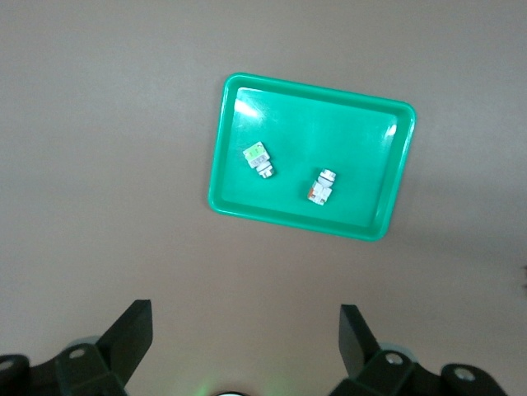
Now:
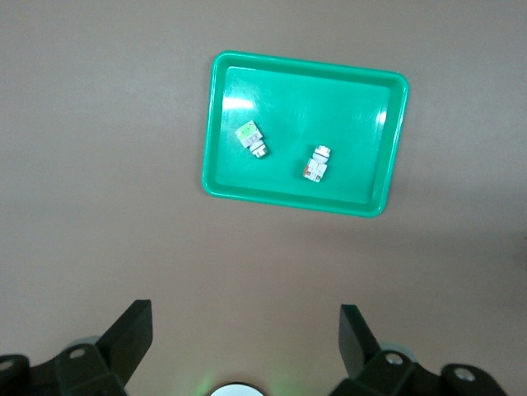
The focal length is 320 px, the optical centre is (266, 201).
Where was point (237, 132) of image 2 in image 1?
[245, 152]
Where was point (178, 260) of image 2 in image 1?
[181, 272]
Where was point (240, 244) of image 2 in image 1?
[243, 260]
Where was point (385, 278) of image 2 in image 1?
[383, 299]
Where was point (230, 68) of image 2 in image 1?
[241, 89]
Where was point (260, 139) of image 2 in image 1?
[267, 160]
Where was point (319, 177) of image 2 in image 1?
[324, 201]
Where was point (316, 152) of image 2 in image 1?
[321, 175]
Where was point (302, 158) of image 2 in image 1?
[308, 180]
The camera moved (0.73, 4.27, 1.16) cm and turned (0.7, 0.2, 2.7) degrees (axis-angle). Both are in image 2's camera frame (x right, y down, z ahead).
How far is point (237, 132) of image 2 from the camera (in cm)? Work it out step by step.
Same point in image 1: (245, 152)
Lens distortion: small
Corrected for the turn = (245, 152) rotated by (-0.7, -0.2, -2.7) degrees = (242, 157)
Parallax in y = 157 − 132 = 25 px
Pixels from centre = 157 − 201 = -44 px
Depth = (focal length × move down − pixels from centre × move ahead) ÷ parallax = (320 × 4.27 − (-44) × 1.16) ÷ 25 = (1366.4 − (-51.04)) ÷ 25 = 1417.44 ÷ 25 = 56.7 cm
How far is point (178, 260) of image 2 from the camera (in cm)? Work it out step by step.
Same point in image 1: (181, 272)
Lens distortion: small
Corrected for the turn = (181, 272) rotated by (-0.7, -0.2, -2.7) degrees = (183, 280)
Parallax in y = 280 − 260 = 20 px
Pixels from centre = 280 − 201 = 79 px
Depth = (focal length × move down − pixels from centre × move ahead) ÷ parallax = (320 × 4.27 − 79 × 1.16) ÷ 20 = (1366.4 − 91.64) ÷ 20 = 1274.76 ÷ 20 = 63.7 cm
